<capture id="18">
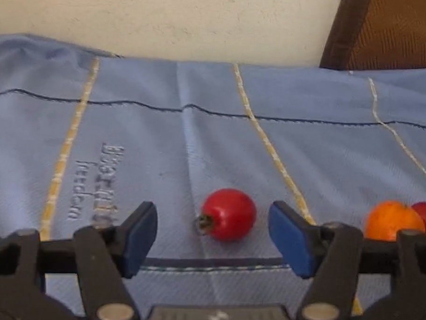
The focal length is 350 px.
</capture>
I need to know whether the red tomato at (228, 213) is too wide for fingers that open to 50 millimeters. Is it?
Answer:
nope
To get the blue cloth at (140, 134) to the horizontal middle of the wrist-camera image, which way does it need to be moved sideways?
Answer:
right
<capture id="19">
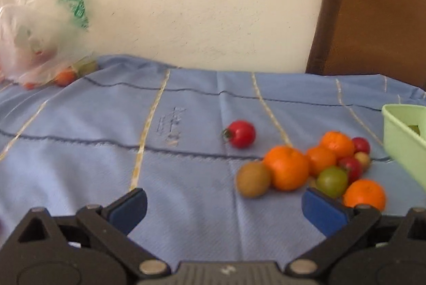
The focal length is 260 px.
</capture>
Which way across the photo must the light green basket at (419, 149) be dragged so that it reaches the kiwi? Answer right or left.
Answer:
left
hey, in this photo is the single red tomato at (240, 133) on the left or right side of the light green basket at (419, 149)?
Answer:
left
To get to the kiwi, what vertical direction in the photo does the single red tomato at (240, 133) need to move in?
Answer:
down
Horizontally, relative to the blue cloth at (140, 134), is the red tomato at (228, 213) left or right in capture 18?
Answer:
right
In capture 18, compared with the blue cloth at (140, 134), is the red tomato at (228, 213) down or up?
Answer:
down
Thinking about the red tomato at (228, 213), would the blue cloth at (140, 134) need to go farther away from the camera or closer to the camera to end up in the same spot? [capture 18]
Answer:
closer
